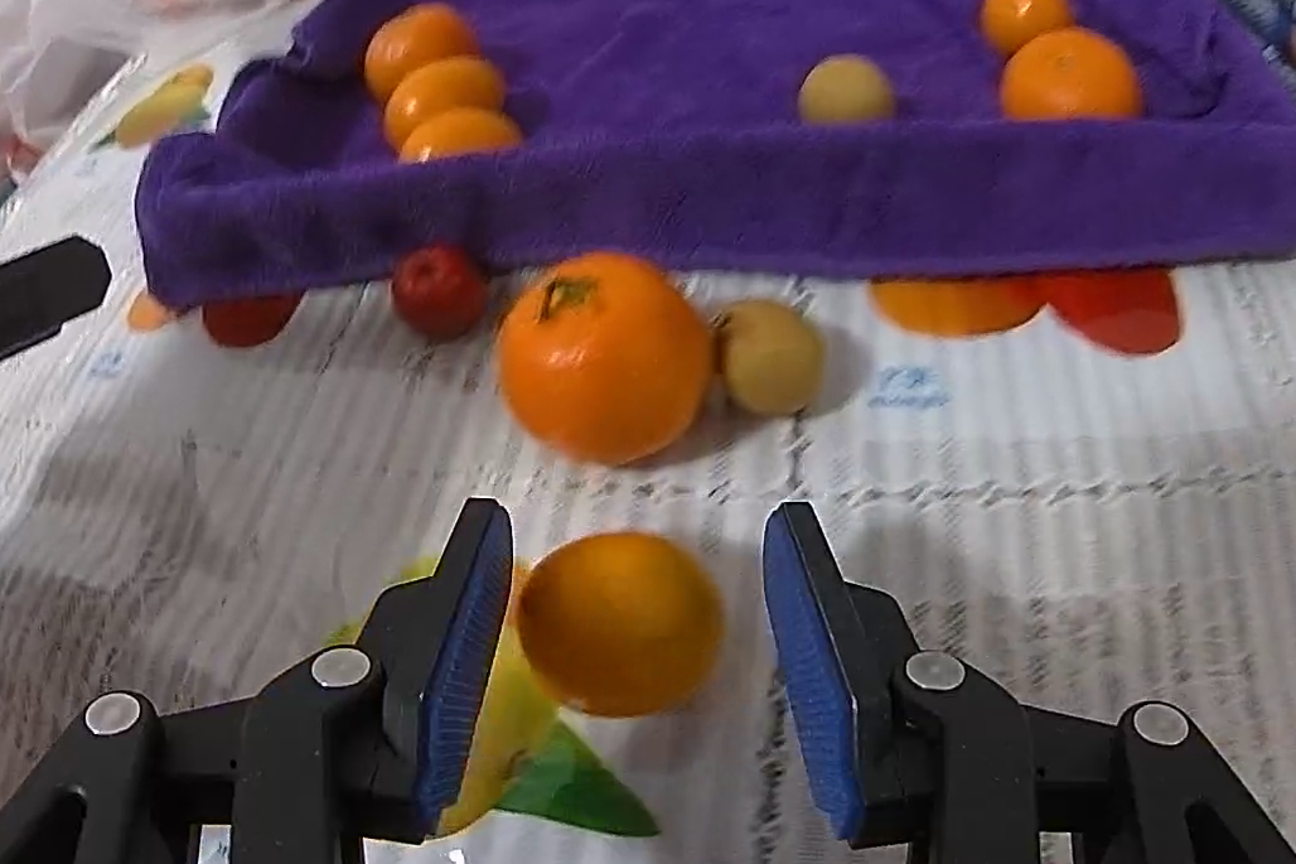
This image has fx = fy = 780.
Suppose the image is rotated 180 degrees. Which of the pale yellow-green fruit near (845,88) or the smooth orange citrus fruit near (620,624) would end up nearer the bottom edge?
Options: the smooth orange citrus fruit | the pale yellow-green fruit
the pale yellow-green fruit
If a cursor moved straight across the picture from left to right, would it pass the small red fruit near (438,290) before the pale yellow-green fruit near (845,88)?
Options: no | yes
yes
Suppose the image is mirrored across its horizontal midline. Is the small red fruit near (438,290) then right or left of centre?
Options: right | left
left
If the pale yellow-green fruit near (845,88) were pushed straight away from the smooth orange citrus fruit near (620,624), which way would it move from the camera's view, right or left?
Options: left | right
right
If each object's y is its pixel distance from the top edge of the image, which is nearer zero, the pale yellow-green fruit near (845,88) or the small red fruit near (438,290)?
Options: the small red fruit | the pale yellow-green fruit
the pale yellow-green fruit
